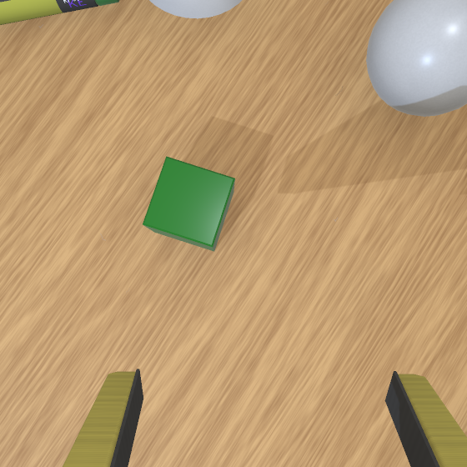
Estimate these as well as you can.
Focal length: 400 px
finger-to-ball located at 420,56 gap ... 14 cm
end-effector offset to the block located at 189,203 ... left 3 cm; up 2 cm; forward 8 cm
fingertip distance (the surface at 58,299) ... 13 cm
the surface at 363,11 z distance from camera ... 21 cm
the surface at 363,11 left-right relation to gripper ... right
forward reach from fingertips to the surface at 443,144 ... 13 cm
